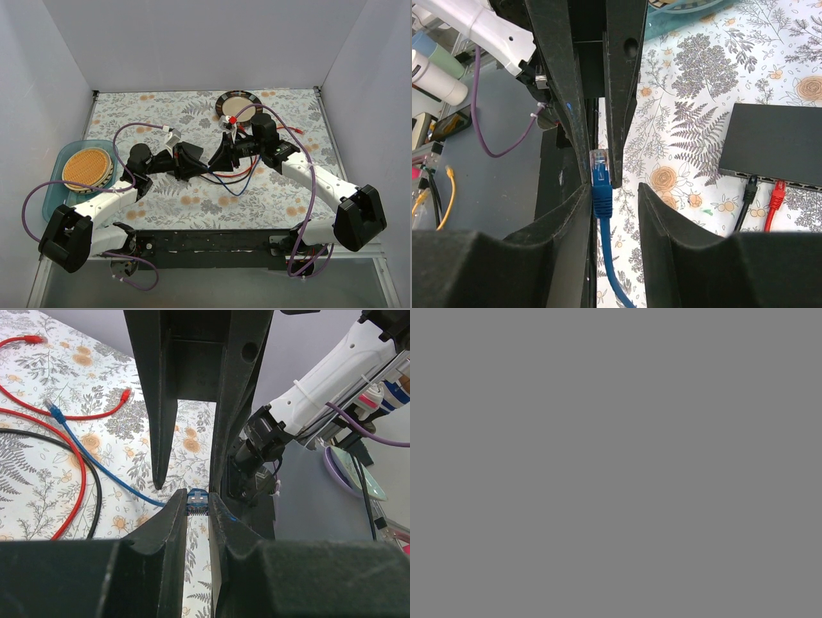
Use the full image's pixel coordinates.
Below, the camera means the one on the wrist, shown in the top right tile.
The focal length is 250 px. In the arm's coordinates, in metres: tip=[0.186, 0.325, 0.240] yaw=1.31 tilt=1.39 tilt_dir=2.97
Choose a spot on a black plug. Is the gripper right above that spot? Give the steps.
Black plug: at (748, 187)
Spot straight below the gripper: (614, 189)
Gap right in the picture ≈ 0.084 m
Gap up in the picture ≈ 0.060 m
Picture right, in the arm's axes = (cos(yaw), sin(yaw)) = (cos(1.31), sin(1.31)) = (0.258, 0.966)
Picture up, in the arm's axes = (-sin(yaw), cos(yaw)) = (-0.966, 0.258)
Move = gap right × picture right + gap up × picture up = 0.084 × (0.258, 0.966) + 0.060 × (-0.966, 0.258) = (-0.036, 0.097) m
New position = tip + move = (0.186, 0.325) + (-0.036, 0.097) = (0.150, 0.422) m
Length of the move = √((-0.036)² + 0.097²) = 0.103 m
Lined up (within 0.02 m)? 0.103 ≥ 0.02, so no
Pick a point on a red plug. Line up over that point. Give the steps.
Red plug: at (776, 193)
Spot straight below the gripper: (614, 189)
Gap right in the picture ≈ 0.112 m
Gap up in the picture ≈ 0.049 m
Picture right, in the arm's axes = (cos(yaw), sin(yaw)) = (cos(1.31), sin(1.31)) = (0.258, 0.966)
Picture up, in the arm's axes = (-sin(yaw), cos(yaw)) = (-0.966, 0.258)
Move = gap right × picture right + gap up × picture up = 0.112 × (0.258, 0.966) + 0.049 × (-0.966, 0.258) = (-0.018, 0.121) m
New position = tip + move = (0.186, 0.325) + (-0.018, 0.121) = (0.168, 0.446) m
Length of the move = √((-0.018)² + 0.121²) = 0.122 m
Already lined up (within 0.02 m)? 0.122 ≥ 0.02, so no
